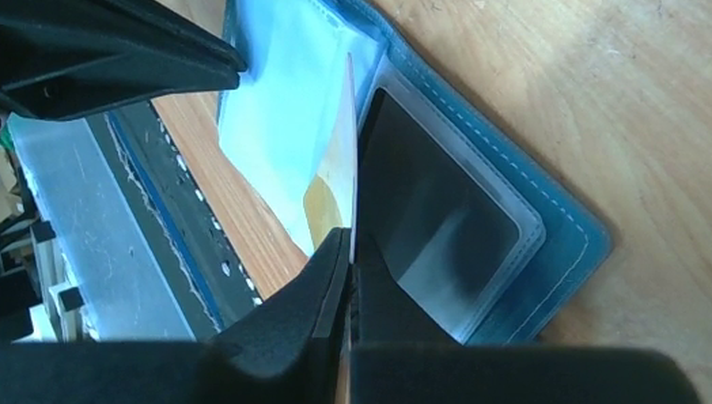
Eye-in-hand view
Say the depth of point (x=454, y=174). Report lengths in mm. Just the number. 142
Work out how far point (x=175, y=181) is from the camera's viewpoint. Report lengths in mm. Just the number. 345
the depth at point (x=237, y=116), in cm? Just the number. 22.2
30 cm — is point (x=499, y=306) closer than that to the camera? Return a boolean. True
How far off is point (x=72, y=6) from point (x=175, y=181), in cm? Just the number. 17.6
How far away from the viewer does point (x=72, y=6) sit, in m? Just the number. 0.177
